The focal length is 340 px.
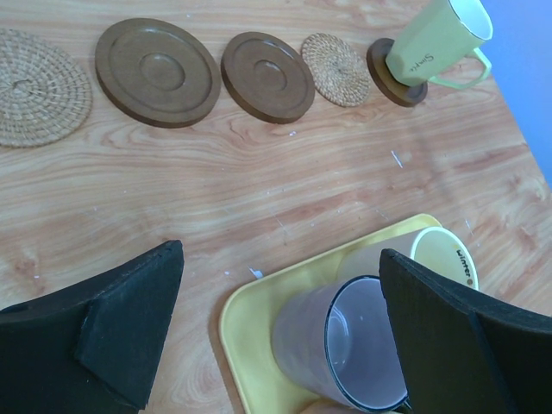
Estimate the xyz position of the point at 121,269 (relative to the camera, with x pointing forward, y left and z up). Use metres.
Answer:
(0.107, 0.051, -0.019)

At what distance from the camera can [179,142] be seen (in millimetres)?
302

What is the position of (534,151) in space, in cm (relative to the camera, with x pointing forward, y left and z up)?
(66.7, -50.7, 11.8)

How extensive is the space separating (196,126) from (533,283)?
53.1 centimetres

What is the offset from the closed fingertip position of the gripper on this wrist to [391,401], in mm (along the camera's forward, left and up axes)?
(73, -74, -109)

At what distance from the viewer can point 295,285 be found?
1.017 feet

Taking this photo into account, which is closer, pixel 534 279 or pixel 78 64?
pixel 78 64

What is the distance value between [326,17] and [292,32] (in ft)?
0.247

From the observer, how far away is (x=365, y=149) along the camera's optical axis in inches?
16.33

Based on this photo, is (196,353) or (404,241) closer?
(196,353)

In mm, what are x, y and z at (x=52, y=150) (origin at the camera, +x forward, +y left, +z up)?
(251, 173, 45)

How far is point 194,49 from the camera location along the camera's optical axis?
12.90 inches

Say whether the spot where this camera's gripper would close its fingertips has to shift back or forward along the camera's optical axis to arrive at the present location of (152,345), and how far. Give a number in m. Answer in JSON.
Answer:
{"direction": "back", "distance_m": 0.033}

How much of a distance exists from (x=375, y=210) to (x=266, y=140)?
0.496ft

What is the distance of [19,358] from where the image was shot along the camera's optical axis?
2.30 inches

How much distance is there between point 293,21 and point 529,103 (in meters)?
0.533

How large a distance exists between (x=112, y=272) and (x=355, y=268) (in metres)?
0.250

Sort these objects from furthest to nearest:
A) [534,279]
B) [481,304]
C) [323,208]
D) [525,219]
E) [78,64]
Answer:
[525,219] > [534,279] > [323,208] > [78,64] > [481,304]

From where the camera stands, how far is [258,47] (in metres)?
0.370

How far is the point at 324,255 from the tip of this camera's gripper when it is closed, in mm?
192

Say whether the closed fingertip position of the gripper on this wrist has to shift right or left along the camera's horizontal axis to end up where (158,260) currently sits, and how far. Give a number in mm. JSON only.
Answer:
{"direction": "left", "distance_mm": 43}

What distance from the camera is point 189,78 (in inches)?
12.48

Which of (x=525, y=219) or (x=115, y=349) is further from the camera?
(x=525, y=219)

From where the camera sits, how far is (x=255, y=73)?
0.359 metres

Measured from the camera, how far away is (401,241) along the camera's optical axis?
0.282m

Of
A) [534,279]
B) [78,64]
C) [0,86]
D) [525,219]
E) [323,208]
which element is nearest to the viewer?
[0,86]

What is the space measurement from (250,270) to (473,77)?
575 millimetres
